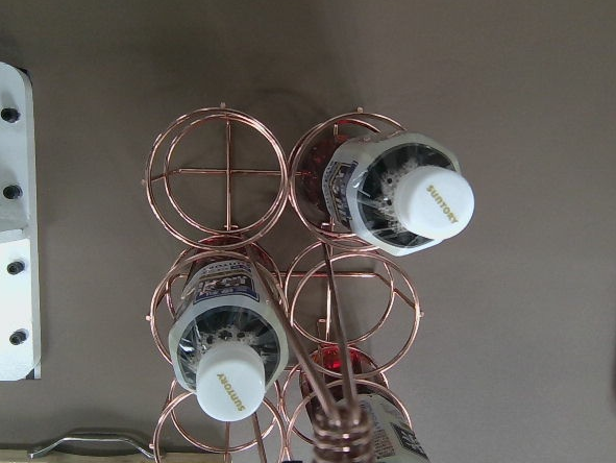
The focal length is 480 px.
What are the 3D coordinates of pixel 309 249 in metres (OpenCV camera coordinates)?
(0.001, 0.016, 0.420)

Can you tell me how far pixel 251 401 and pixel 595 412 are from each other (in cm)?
41.2

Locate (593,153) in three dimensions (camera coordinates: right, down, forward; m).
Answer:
(0.250, -0.068, 0.428)

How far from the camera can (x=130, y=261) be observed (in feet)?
1.34

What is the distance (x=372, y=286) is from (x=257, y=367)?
0.23 metres

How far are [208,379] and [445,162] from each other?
0.489 feet

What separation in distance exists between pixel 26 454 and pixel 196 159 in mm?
301

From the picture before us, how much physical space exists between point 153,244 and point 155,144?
8.4cm

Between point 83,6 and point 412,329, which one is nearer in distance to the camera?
point 83,6

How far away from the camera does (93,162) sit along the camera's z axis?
0.39 m

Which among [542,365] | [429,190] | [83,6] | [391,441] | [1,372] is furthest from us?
[542,365]

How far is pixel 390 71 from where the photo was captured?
1.319ft

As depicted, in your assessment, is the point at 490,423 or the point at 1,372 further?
the point at 490,423

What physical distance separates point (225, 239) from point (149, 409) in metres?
0.17

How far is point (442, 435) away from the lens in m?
0.46

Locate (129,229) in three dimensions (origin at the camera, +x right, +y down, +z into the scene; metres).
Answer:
(-0.150, -0.001, 0.405)

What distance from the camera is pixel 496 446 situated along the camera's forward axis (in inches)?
18.41

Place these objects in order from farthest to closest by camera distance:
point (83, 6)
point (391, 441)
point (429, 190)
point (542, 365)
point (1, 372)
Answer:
point (542, 365)
point (1, 372)
point (83, 6)
point (391, 441)
point (429, 190)

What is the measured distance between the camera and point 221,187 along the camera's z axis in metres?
0.41

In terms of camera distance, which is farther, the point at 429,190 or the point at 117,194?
the point at 117,194

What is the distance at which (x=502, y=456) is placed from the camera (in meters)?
0.47

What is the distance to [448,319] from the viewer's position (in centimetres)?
44.2

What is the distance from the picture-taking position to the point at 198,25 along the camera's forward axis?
1.259 feet
